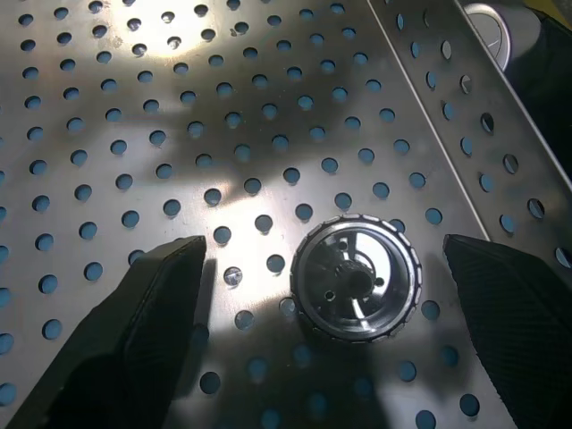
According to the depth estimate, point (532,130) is 10 centimeters from the camera.
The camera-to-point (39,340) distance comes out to 11 centimeters.
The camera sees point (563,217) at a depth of 10 centimeters.
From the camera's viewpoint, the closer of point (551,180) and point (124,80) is point (551,180).
